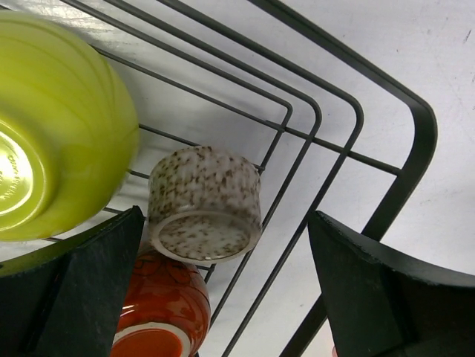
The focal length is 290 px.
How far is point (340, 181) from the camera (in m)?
0.26
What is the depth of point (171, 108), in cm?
19.3
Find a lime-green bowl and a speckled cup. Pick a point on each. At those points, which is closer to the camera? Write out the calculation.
Lime-green bowl: at (70, 124), depth ≈ 11.5 cm
Speckled cup: at (203, 201), depth ≈ 13.8 cm
Comparison: 11.5 < 13.8
Closer to the camera: lime-green bowl
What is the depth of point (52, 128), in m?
0.11
